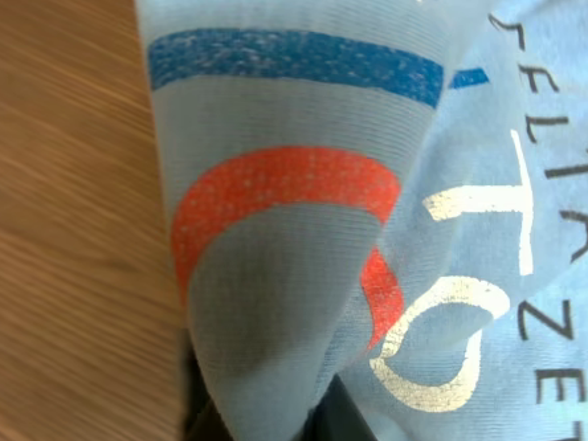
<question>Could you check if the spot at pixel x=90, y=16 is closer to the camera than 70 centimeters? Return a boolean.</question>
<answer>True</answer>
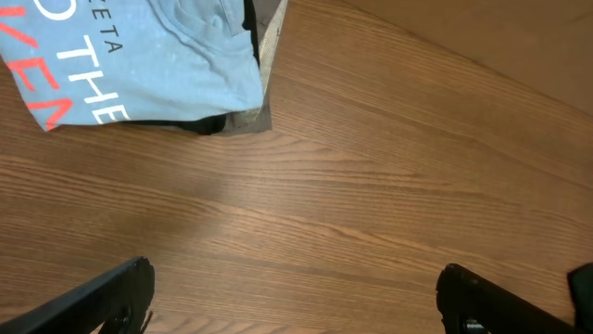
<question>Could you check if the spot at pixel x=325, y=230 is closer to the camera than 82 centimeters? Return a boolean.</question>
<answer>True</answer>
